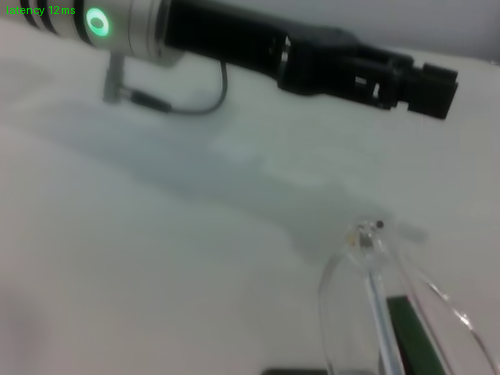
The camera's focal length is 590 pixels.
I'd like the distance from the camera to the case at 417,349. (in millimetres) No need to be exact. 241
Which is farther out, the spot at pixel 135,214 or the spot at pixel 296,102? spot at pixel 296,102
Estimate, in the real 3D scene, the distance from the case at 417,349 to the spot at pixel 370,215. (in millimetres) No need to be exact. 207
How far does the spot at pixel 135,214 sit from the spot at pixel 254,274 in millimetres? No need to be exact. 87
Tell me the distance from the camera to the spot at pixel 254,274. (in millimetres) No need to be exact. 367
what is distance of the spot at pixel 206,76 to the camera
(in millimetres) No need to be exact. 560
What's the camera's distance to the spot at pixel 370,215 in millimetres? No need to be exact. 442
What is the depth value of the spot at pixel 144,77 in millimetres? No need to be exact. 532
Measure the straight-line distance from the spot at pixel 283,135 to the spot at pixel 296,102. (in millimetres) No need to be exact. 67
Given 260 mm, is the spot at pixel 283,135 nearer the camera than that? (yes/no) no
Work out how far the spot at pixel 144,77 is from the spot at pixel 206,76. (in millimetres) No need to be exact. 61
